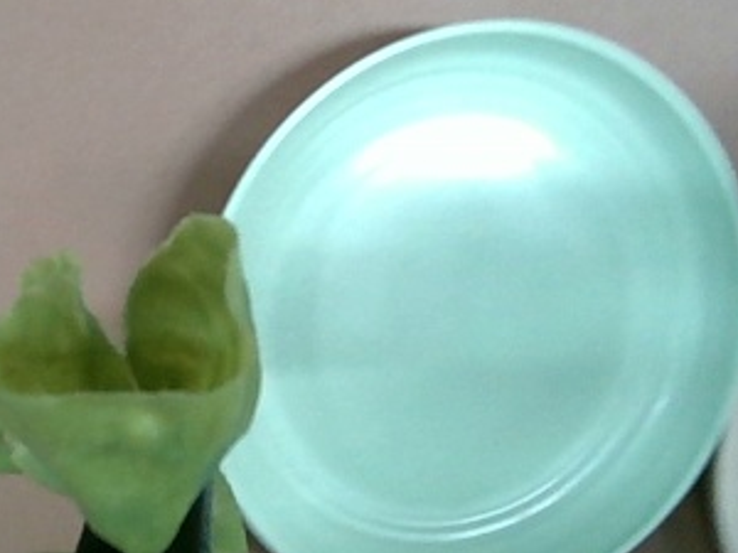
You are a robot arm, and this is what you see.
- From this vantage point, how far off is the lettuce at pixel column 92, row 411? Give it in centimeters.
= 12.1
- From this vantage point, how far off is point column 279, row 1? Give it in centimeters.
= 29.2
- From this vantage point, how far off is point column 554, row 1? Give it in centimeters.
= 32.7
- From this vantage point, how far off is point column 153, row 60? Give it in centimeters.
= 28.1
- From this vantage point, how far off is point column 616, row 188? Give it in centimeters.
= 34.0
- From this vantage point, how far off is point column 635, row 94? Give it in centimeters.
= 32.2
